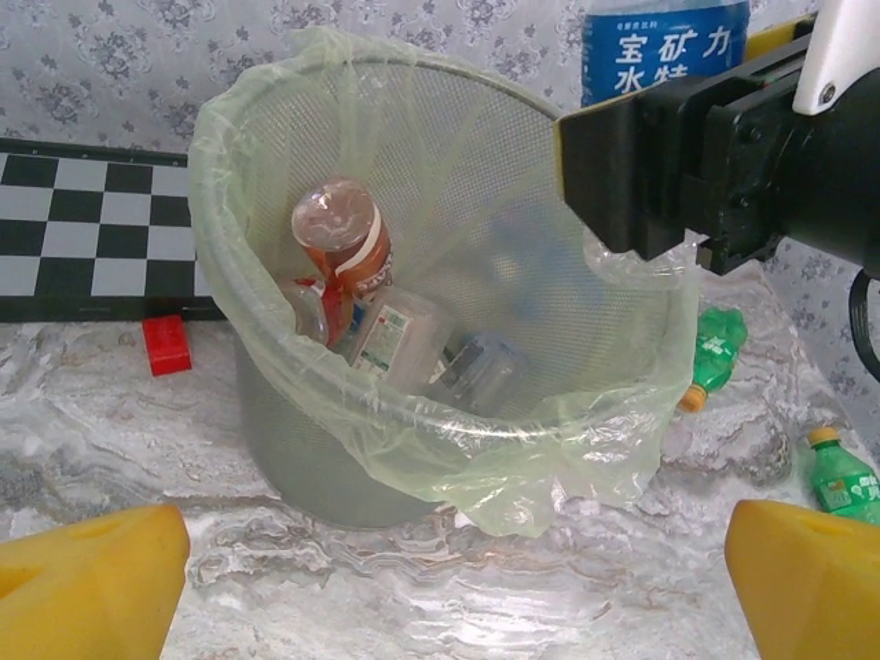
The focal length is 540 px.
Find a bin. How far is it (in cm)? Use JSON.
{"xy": [447, 143], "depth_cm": 39.2}
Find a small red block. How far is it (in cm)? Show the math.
Pixel: (162, 333)
Opposite edges: (160, 317), (172, 371)
Size in pixels = √((172 - 160)² + (371 - 317)²) = 55 px
Actual size ≈ 4.9 cm
Depth = focal length · actual size / size in pixels = 540 · 4.9 / 55 = 48.1 cm
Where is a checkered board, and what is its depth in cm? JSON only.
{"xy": [96, 233], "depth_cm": 47.8}
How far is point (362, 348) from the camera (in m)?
0.425
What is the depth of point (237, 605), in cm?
39.6
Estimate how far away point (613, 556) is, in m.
0.512
